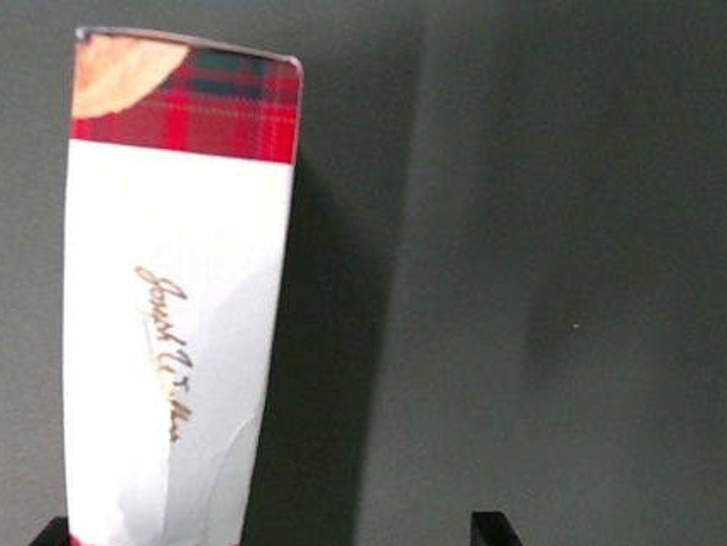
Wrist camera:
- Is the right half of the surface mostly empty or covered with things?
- The right half of the surface is mostly empty.
- Which sits closer to the camera, the surface at (146,186) or the surface at (565,124), in this frame? Answer in a sentence.
- The surface at (146,186) and the surface at (565,124) differ in depth, and the closer of them is the surface at (146,186).
- Work out how far the surface at (212,229) is from the camera's viewpoint. Use metres. Answer in a sentence.
- The surface at (212,229) sits 0.114 metres from the camera.
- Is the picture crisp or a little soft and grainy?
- The picture is a little soft and grainy.
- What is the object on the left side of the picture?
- It is a white carton with a red tartan band and gold handwriting-style lettering.
